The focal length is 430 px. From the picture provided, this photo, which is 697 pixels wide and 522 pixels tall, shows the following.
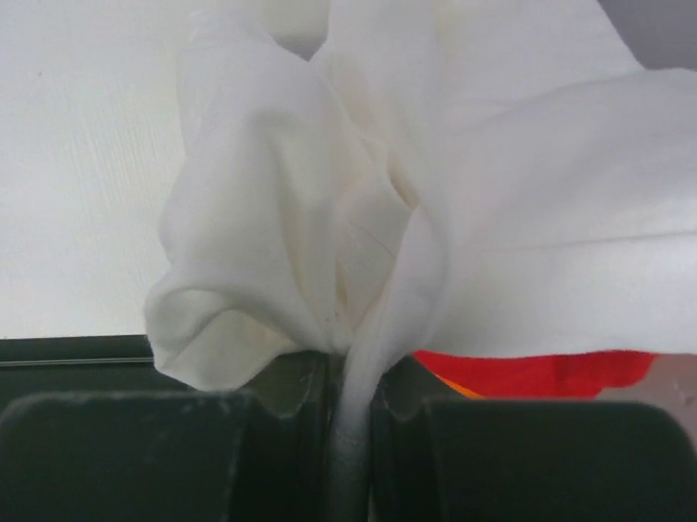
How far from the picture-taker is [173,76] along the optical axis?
1.213 feet

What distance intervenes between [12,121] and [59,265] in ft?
0.46

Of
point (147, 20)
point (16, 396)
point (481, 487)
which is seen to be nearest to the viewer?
point (481, 487)

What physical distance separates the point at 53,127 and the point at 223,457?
46.2 centimetres

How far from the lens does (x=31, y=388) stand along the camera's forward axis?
46.8cm

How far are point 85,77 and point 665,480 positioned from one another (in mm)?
464

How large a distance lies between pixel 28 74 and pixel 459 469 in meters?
0.48

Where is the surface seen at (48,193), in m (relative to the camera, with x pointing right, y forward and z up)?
(-0.289, 0.403, 0.071)

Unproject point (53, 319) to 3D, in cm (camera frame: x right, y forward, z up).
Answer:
(-31.3, 44.4, -5.5)

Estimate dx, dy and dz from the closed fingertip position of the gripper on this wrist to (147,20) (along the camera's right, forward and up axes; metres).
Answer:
(-0.170, 0.207, 0.227)

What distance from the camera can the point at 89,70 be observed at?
0.37 meters

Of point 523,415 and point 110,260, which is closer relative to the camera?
point 523,415

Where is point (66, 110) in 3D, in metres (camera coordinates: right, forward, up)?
(-0.255, 0.379, 0.141)

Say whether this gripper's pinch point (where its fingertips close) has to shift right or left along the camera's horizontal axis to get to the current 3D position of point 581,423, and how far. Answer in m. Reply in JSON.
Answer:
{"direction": "right", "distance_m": 0.019}

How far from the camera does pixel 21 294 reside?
436 millimetres

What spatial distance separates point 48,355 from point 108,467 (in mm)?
537

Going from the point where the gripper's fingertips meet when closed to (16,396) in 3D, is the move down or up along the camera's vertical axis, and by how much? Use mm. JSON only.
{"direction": "down", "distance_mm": 128}

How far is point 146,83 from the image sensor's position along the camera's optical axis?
0.37m

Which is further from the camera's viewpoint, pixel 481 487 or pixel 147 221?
pixel 147 221

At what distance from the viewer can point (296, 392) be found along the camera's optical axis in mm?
77

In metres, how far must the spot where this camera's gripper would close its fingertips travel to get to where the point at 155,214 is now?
0.32

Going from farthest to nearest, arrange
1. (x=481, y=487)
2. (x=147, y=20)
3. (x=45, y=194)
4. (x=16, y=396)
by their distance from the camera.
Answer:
(x=16, y=396) > (x=45, y=194) > (x=147, y=20) > (x=481, y=487)

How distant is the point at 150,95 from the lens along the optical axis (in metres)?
0.38

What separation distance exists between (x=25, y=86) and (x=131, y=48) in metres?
0.10

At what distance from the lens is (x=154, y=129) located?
38.4cm

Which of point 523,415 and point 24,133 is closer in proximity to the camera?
point 523,415

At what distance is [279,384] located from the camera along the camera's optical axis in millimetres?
82
